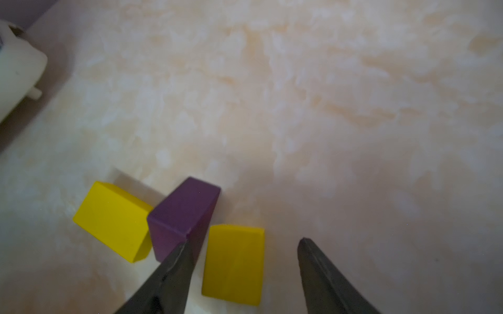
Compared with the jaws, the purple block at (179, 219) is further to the left in the image.
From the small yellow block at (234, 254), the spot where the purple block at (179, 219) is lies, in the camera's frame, 0.033 m to the left, 0.012 m up and 0.013 m forward.
